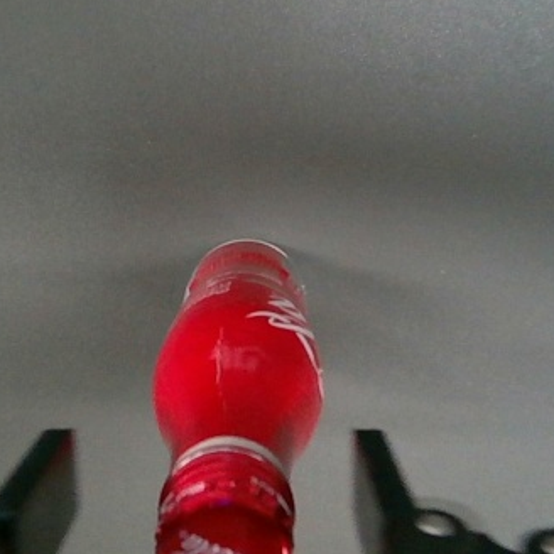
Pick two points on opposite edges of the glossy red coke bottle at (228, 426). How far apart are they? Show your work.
Physical size ≈ 4.2 cm
Edges: (160, 428), (317, 425)
Size in the image = √((317 - 160)² + (428 - 425)²) = 157 px
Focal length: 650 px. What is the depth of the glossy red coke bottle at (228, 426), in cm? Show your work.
Depth = focal length × physical size / size in the image = 650 × 4.2 / 157 = 17.4 cm
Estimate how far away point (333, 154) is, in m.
0.295
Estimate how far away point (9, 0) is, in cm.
28.6
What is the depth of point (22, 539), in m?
0.116
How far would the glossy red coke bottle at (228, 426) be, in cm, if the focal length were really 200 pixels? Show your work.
Depth = focal length × physical size / size in the image = 200 × 4.2 / 157 = 5.4 cm
